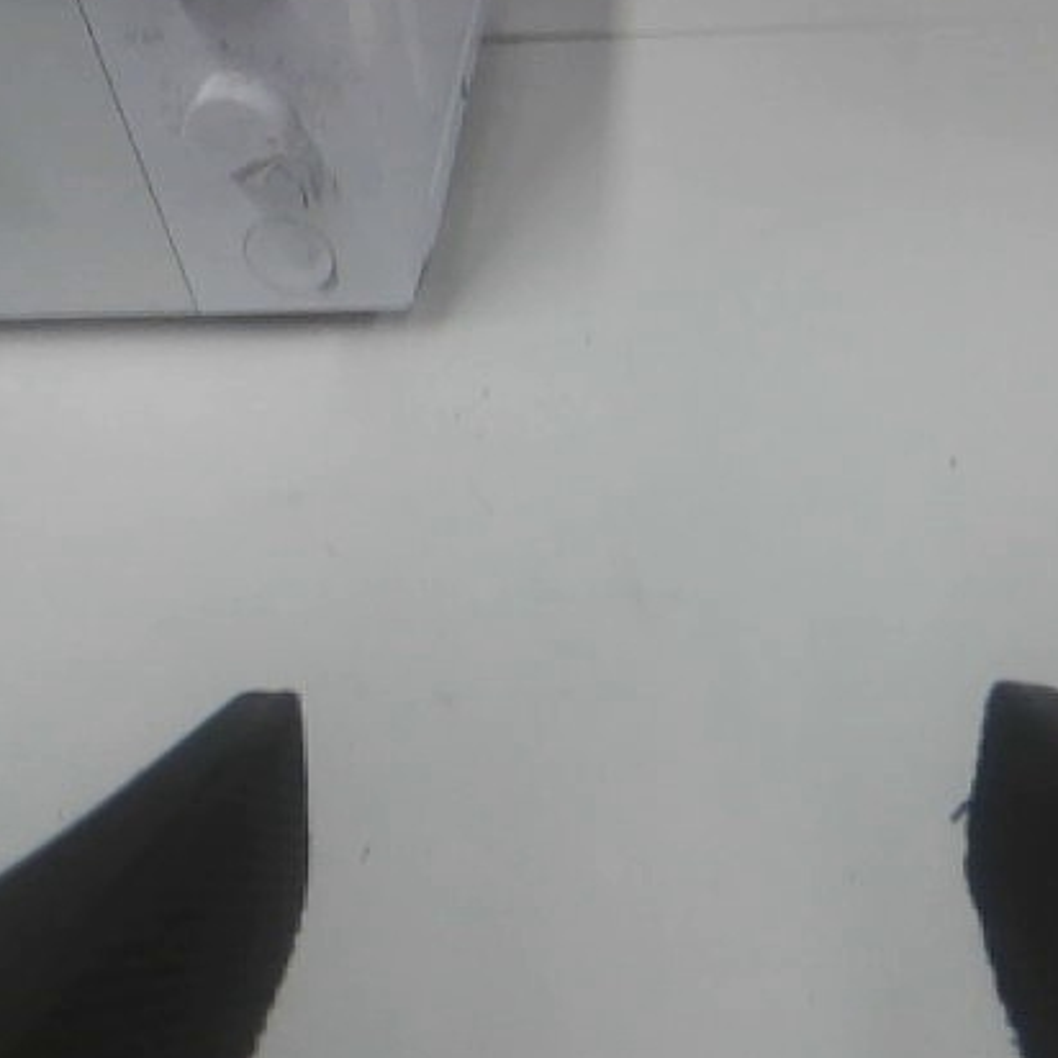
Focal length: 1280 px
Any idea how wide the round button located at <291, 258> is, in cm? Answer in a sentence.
The round button located at <291, 258> is roughly 3.5 centimeters across.
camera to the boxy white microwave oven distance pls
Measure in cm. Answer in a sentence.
Seen from the camera, the boxy white microwave oven lies at a depth of 46.8 centimeters.
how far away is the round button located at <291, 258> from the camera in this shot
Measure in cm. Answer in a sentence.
The scene depth at the round button located at <291, 258> is 52.0 centimeters.
